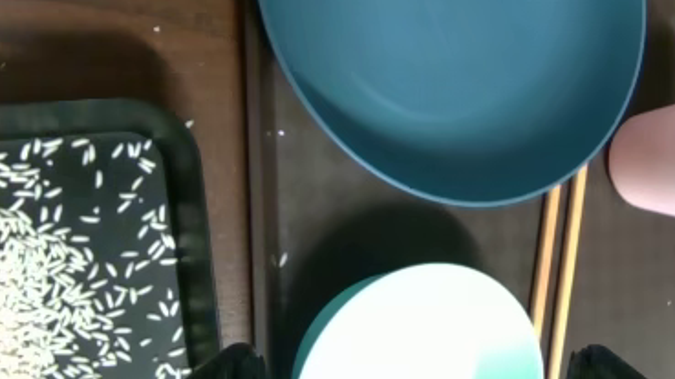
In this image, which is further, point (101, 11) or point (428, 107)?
point (428, 107)

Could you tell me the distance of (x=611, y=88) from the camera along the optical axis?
289 millimetres

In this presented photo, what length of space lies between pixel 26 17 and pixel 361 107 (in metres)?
0.14

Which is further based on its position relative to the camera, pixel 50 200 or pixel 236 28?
pixel 236 28

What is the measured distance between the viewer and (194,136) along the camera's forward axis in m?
0.27

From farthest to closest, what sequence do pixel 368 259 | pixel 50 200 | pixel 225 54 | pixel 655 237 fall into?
pixel 655 237, pixel 368 259, pixel 225 54, pixel 50 200

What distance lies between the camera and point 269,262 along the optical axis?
0.901ft

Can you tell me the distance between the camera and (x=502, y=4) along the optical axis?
0.31 m

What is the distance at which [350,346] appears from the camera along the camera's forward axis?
0.28 meters

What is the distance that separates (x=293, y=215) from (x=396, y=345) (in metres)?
0.08

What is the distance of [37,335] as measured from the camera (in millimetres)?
246

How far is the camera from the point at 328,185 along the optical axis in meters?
0.28

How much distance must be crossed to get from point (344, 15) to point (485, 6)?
82 mm

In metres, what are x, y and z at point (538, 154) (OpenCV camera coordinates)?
(0.101, -0.017, 0.288)

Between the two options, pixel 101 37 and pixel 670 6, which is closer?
pixel 101 37

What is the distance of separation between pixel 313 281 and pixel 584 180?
0.17 m

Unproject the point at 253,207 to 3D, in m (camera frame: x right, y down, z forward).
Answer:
(-0.036, 0.008, 0.269)

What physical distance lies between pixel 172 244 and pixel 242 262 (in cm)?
3.1

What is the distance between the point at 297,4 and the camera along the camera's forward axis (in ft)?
0.88

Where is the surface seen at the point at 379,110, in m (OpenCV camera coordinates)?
(0.021, -0.039, 0.290)

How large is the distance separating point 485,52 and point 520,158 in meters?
0.06

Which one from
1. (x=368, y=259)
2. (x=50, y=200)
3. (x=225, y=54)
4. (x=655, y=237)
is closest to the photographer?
(x=50, y=200)

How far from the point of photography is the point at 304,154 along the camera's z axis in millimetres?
280
